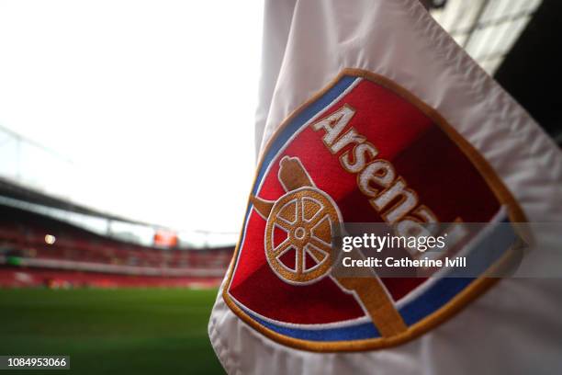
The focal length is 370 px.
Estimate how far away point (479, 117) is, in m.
0.235
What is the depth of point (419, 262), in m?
0.231
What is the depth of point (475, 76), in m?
0.243
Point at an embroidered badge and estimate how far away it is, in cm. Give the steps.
Location: (355, 185)
Edge pixels: (275, 339), (430, 107)
Size in the image = √((430 − 275)² + (339 − 107)²) = 279 px
Actual size ≈ 19.0 cm
Distance from the camera = focal length × actual size ÷ size in the image = 370 × 19.0 ÷ 279 = 25.2 cm
